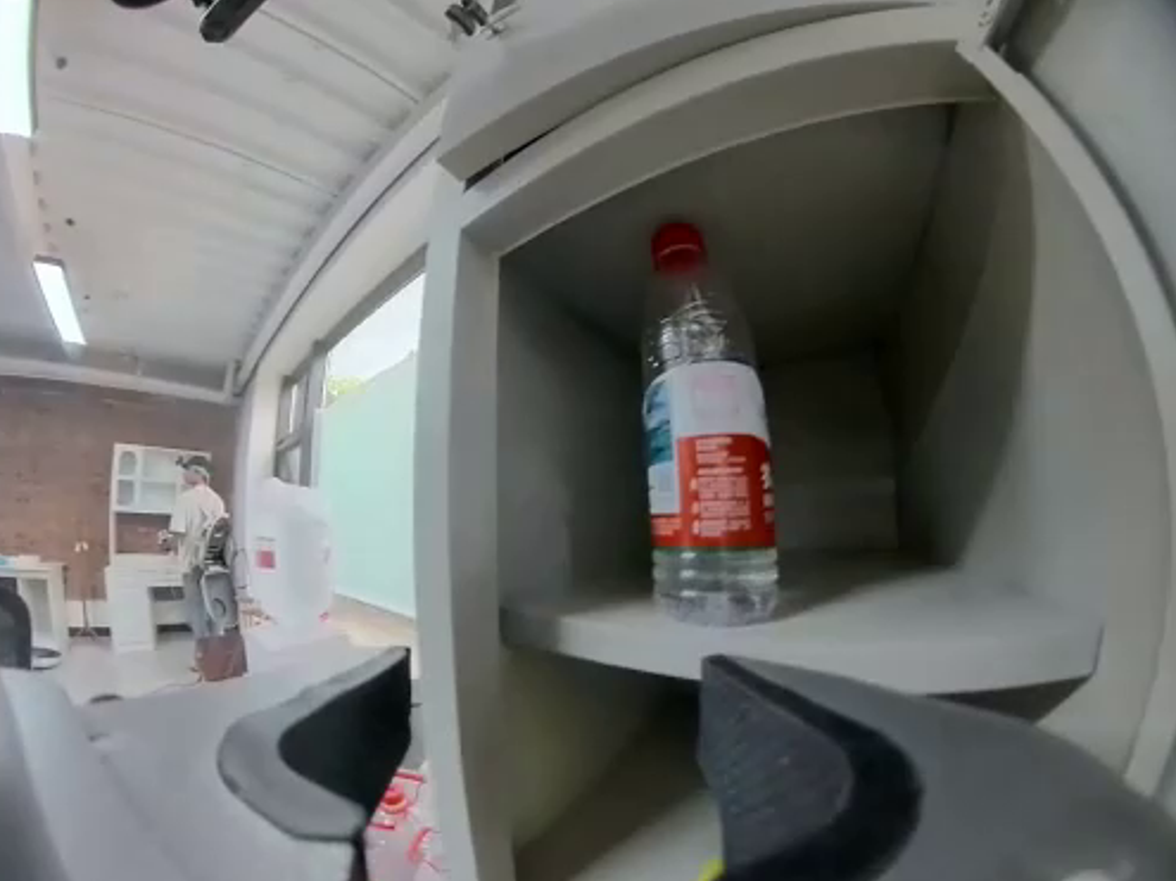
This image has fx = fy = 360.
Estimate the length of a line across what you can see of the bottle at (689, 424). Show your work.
Physical size ≈ 6.1 cm
Edge pixels: (643, 428), (767, 418)
Size in pixels = sqrt((767 - 643)^2 + (428 - 418)^2) = 124 px
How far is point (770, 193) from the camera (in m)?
0.15
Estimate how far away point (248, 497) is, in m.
2.66
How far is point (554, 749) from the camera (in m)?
0.21
